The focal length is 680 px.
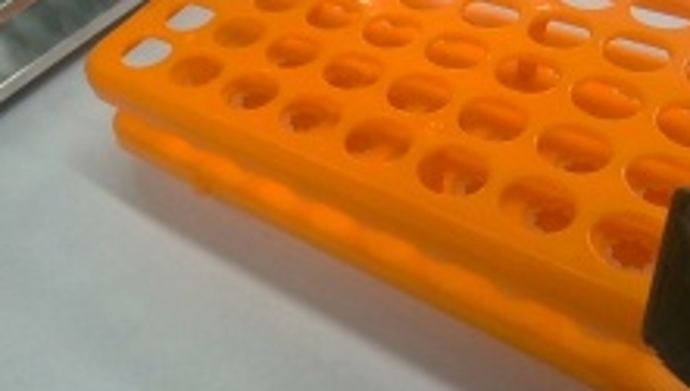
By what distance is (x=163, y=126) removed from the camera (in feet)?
0.705

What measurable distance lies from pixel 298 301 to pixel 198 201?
2.26 inches

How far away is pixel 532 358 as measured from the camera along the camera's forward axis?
0.643ft

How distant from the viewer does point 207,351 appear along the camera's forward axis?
7.87 inches

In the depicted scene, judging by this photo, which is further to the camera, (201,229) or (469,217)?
(201,229)

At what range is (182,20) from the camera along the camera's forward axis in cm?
25.0

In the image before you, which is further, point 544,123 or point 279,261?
point 279,261

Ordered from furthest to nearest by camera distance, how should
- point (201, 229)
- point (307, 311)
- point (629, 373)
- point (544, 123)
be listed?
point (201, 229) > point (307, 311) > point (544, 123) > point (629, 373)

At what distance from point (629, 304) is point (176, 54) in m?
0.150

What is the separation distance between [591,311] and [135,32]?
0.167 meters

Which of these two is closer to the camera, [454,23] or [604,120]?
[604,120]

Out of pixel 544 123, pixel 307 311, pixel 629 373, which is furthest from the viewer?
pixel 307 311

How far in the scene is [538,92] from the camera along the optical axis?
20.5 cm

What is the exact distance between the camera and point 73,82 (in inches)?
11.45

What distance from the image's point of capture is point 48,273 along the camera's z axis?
221 millimetres

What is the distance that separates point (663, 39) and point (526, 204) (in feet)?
0.247

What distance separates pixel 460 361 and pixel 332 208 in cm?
5.7

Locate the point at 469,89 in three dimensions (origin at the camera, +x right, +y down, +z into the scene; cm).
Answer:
(3.4, -3.0, 19.9)

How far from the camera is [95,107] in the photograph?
279mm

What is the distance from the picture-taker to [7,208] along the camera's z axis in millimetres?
243

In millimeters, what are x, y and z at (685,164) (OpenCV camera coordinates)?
(82, -7, 176)

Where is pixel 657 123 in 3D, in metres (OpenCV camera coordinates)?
(0.080, -0.018, 0.187)

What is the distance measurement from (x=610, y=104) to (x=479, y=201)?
0.171ft
